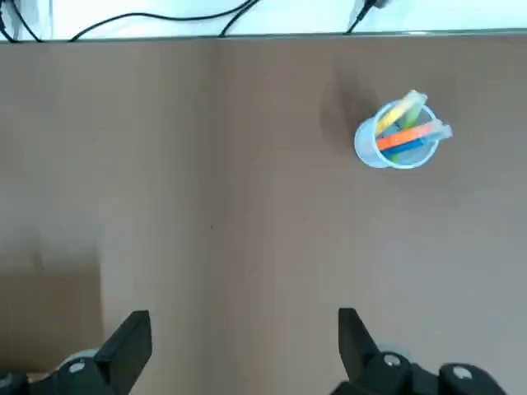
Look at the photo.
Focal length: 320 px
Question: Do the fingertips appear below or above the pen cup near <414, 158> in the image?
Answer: below

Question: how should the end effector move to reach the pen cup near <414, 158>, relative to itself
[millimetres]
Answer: 210 right / 77 up / 285 forward

